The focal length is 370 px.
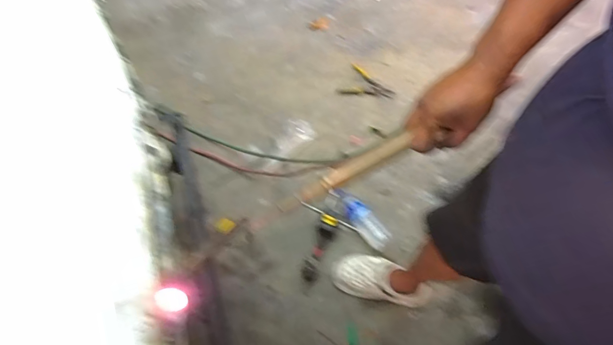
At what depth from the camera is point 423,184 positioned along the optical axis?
1.395 m

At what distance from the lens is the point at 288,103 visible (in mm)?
1579

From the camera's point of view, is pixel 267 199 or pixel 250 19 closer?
pixel 267 199

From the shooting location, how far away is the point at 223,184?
1445 millimetres

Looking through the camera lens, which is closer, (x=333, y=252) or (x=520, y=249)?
(x=520, y=249)

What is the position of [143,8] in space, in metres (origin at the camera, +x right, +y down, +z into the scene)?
(-0.747, -0.750, 1.701)

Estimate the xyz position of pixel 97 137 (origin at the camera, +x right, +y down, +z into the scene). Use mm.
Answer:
(-557, -95, 1003)

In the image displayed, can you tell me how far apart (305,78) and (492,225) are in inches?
50.10

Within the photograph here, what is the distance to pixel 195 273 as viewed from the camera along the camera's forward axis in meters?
0.504

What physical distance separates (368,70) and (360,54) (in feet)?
0.351

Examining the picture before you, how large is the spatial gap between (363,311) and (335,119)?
729 mm

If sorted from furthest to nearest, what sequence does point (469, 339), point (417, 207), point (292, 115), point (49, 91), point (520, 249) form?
1. point (292, 115)
2. point (417, 207)
3. point (469, 339)
4. point (49, 91)
5. point (520, 249)

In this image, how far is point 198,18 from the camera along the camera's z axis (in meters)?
1.817

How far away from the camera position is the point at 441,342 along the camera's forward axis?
1.170 m

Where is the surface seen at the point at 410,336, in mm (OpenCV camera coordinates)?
(326, 515, 1191)

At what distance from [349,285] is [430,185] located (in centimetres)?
48.1

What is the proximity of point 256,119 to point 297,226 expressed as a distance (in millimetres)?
489

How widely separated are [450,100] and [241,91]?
49.83 inches

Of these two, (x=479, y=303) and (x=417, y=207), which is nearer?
(x=479, y=303)

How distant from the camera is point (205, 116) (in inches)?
61.19

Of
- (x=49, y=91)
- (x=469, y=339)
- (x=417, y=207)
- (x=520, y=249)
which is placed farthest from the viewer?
(x=417, y=207)

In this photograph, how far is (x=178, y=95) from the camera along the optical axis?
1589 millimetres

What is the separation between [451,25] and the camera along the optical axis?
166.9 cm
